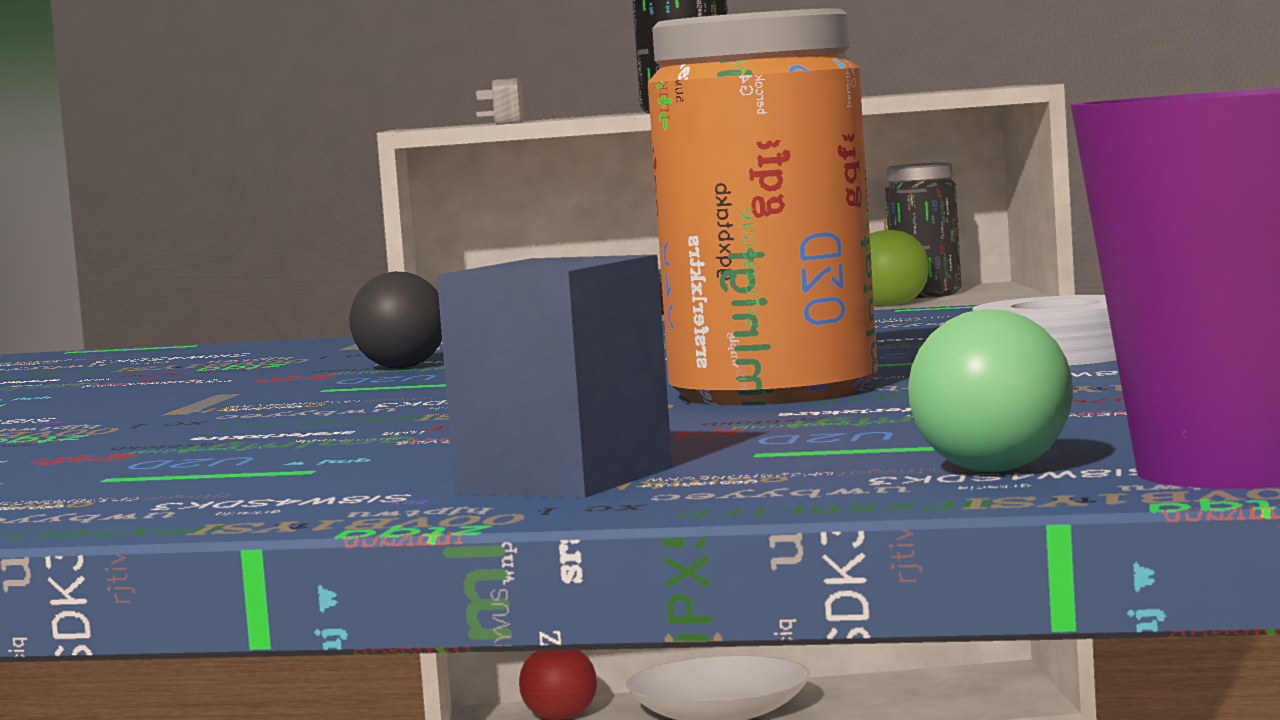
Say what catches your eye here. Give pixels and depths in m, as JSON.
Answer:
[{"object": "ball", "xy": [990, 390], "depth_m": 0.611}]

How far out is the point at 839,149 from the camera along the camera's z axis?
792 millimetres

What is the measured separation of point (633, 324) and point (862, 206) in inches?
6.67

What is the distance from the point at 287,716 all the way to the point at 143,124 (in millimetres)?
2609

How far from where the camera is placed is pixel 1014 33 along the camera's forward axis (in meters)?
3.939

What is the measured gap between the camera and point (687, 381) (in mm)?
806

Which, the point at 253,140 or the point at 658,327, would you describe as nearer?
the point at 658,327

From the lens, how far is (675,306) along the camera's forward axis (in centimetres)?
80.7

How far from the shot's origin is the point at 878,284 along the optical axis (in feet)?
7.186

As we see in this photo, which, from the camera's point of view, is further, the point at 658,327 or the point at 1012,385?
the point at 658,327

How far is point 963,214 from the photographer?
7.793 feet

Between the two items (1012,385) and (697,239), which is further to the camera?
(697,239)

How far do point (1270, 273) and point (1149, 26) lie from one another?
330.6cm

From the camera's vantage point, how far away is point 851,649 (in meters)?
2.417

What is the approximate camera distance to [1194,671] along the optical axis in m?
3.141

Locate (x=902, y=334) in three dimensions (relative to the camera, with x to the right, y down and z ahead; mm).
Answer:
(107, -10, 982)

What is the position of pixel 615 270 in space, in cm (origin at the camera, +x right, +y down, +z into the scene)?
(-0.7, -2.4, 65.2)

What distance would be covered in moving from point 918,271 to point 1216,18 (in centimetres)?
168.5
